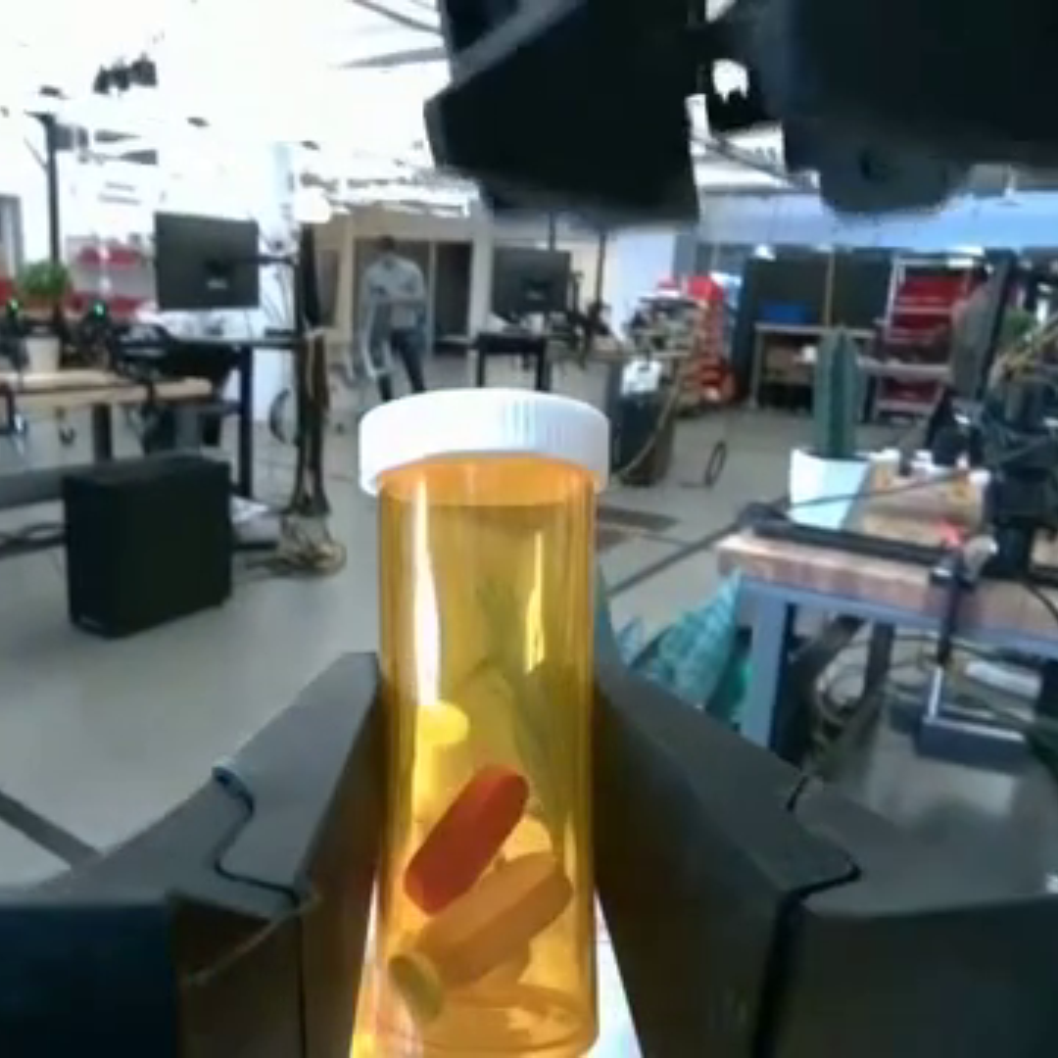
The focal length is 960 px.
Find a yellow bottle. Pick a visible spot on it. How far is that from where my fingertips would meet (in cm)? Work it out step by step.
Where the fingertips would meet: at (493, 703), depth ≈ 11.0 cm
Yellow bottle: at (480, 456), depth ≈ 9.5 cm
Ahead = object depth − fingertip depth = 9.5 − 11.0 = -1.5 cm
Right of the fingertips ≈ -0.3 cm
Down from the fingertips ≈ -2.7 cm
Total distance = √(ahead² + right² + down²) = √((-1.5)² + (-0.3)² + (-2.7)²) = 3.1 cm
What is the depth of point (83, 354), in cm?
371.9
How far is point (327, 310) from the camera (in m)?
5.335
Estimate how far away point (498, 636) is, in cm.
9.3
